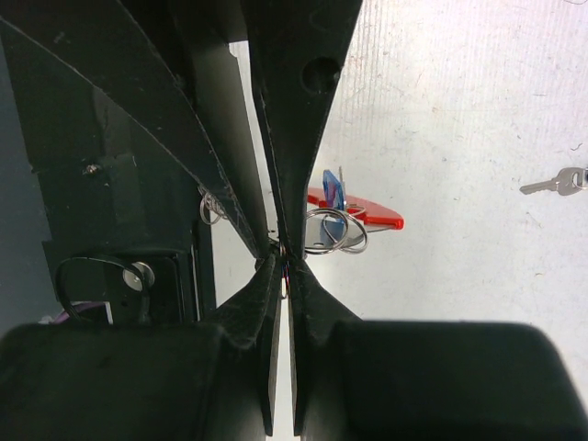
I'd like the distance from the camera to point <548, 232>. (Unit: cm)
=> About 33.2 centimeters.
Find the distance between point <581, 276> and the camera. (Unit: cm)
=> Roughly 34.6 centimeters.
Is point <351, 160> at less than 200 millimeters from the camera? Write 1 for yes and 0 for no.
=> 0
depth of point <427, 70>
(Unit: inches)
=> Roughly 11.4 inches from the viewpoint.
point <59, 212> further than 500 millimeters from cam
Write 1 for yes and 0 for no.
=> 0
